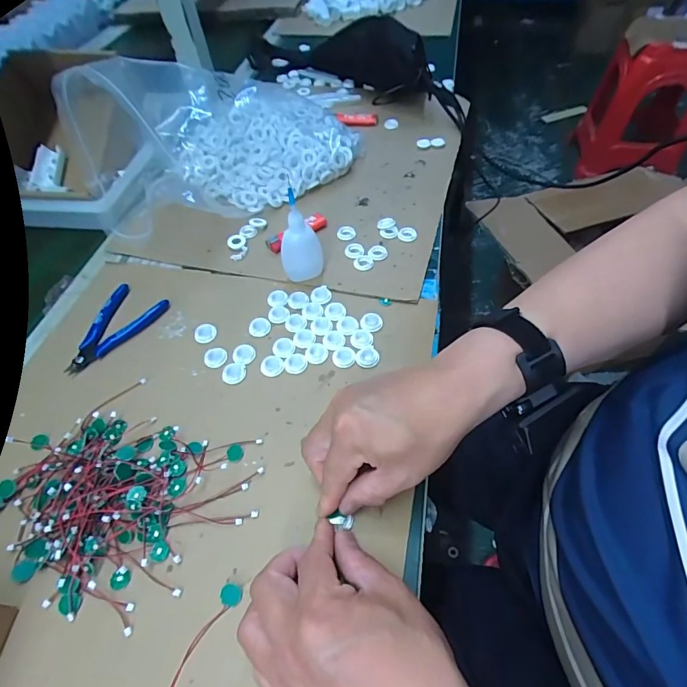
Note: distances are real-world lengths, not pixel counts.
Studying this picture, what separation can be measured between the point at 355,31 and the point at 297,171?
41.3 cm

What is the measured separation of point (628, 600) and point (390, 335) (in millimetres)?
274

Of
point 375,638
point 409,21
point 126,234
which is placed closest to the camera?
point 375,638

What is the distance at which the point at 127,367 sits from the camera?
16.67 inches

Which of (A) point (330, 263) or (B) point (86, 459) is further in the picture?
(A) point (330, 263)

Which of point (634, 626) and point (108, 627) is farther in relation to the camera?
point (108, 627)

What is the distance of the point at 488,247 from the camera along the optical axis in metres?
1.516

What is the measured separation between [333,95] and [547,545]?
2.515 ft

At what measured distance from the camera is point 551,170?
179.6cm

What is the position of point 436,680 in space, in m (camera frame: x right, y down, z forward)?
(0.049, 0.178, 0.219)

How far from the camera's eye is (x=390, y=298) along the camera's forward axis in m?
0.455

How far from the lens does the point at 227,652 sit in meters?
0.282

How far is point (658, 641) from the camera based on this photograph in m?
0.228

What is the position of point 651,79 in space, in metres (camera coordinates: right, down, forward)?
(1.034, -0.886, 1.394)

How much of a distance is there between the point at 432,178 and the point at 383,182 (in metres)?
0.070

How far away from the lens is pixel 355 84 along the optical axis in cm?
77.2

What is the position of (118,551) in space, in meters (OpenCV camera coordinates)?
(-0.172, 0.159, 0.318)

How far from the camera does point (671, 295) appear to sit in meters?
0.311

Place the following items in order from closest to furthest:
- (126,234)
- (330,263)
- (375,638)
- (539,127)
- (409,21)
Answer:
(375,638) < (330,263) < (126,234) < (409,21) < (539,127)

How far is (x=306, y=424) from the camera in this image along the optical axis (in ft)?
1.242

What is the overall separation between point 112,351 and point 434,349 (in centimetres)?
33.4

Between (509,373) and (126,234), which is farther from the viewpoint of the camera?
(126,234)

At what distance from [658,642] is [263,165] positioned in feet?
1.993
